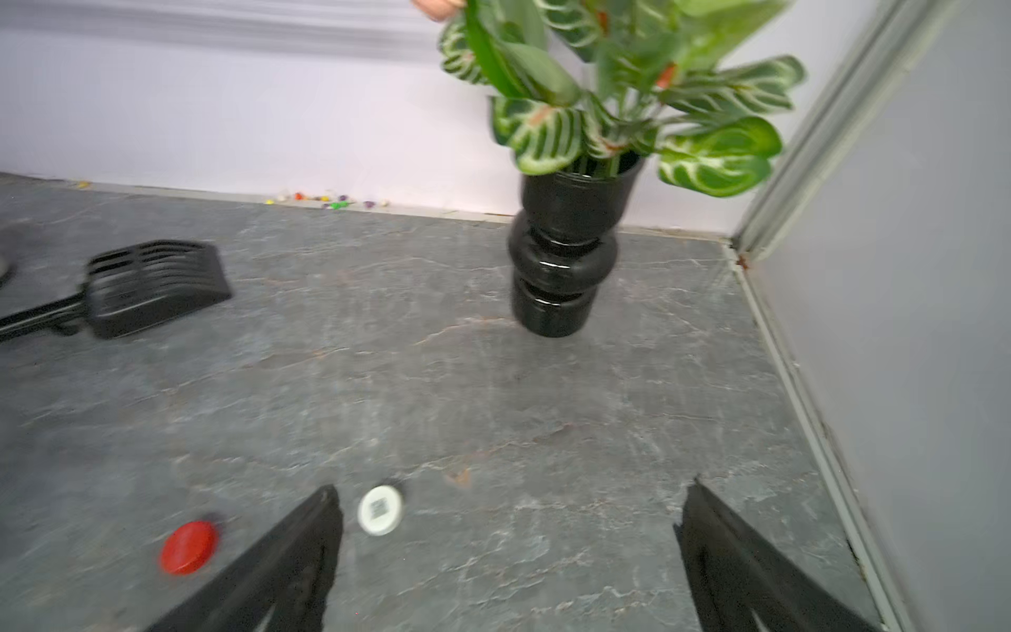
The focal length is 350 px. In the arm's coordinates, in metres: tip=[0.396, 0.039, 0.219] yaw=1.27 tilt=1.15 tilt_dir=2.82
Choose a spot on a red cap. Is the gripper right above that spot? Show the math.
Red cap: at (187, 551)
Where the gripper would land: (496, 578)
Error right in the image ≈ -0.215 m
Error up in the image ≈ 0.010 m
Image right, in the arm's axes = (cos(yaw), sin(yaw)) = (cos(1.27), sin(1.27)) = (0.296, 0.955)
Image up, in the arm's axes = (-sin(yaw), cos(yaw)) = (-0.955, 0.296)
Move = error right * image right + error up * image up = -0.215 * (0.296, 0.955) + 0.010 * (-0.955, 0.296) = (-0.073, -0.202) m
New position = tip + move = (0.396, 0.039) + (-0.073, -0.202) = (0.323, -0.163) m
Distance to move = sqrt((-0.073)^2 + (-0.202)^2) = 0.215 m
Lined up (within 0.02 m)? 0.215 >= 0.02, so no
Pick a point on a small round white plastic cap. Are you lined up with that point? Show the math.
Small round white plastic cap: at (380, 510)
Where the gripper would land: (496, 578)
Error right in the image ≈ -0.088 m
Error up in the image ≈ 0.037 m
Image right, in the arm's axes = (cos(yaw), sin(yaw)) = (cos(1.27), sin(1.27)) = (0.296, 0.955)
Image up, in the arm's axes = (-sin(yaw), cos(yaw)) = (-0.955, 0.296)
Move = error right * image right + error up * image up = -0.088 * (0.296, 0.955) + 0.037 * (-0.955, 0.296) = (-0.061, -0.073) m
New position = tip + move = (0.396, 0.039) + (-0.061, -0.073) = (0.335, -0.034) m
Distance to move = sqrt((-0.061)^2 + (-0.073)^2) = 0.095 m
Lined up (within 0.02 m)? 0.095 >= 0.02, so no
